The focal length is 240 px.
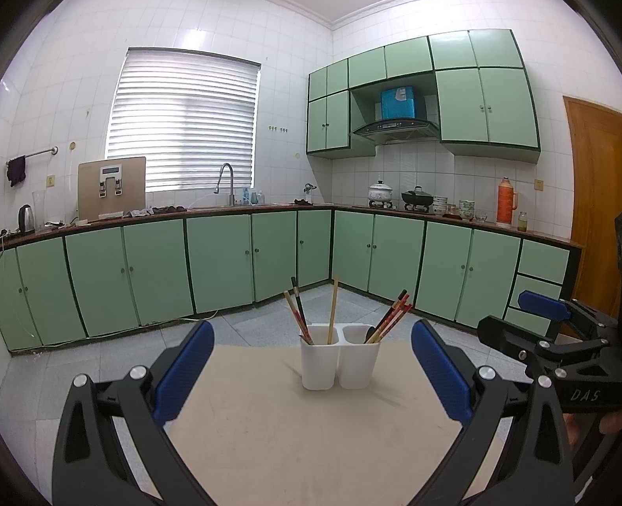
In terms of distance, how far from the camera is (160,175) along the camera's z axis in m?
1.66

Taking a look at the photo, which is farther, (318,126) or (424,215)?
(318,126)

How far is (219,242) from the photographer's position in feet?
5.18

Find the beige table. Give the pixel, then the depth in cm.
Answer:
[311,442], 30.3 cm

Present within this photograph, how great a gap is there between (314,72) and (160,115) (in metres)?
1.80

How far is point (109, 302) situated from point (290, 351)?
1354mm

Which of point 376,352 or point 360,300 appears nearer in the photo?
point 376,352

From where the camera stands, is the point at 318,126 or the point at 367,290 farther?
the point at 318,126

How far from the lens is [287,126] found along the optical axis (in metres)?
2.37

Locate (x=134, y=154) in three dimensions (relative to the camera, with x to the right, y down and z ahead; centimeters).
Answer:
(-143.2, -79.9, 145.7)

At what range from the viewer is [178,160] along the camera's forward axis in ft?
5.70

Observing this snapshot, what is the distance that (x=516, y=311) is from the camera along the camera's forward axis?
3.694 feet

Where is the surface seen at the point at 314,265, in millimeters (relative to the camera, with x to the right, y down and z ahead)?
(33, 119, 2262)

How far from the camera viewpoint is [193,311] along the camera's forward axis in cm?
153.9

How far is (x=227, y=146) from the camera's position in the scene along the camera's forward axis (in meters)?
2.00

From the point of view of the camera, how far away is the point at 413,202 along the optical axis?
1824mm

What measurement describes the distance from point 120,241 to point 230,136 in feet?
4.57

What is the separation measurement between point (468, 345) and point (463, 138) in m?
1.43
